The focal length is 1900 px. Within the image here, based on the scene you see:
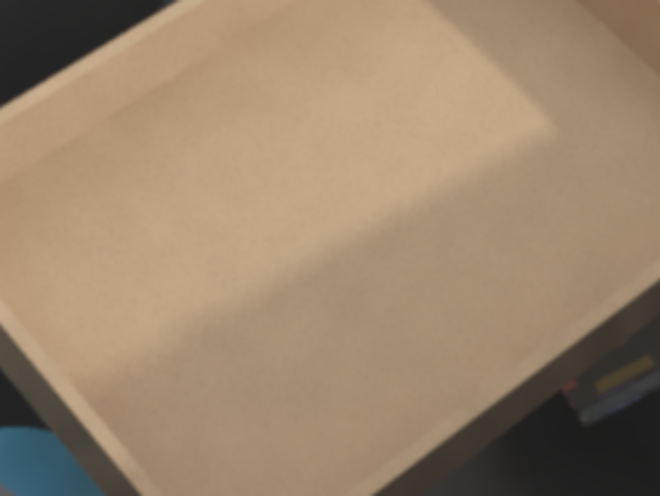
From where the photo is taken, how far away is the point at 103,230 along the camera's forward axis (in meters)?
0.747

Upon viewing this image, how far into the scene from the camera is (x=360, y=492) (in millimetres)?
657

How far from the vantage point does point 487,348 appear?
0.734 m

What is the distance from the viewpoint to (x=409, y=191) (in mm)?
768

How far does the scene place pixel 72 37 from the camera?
87.0 cm
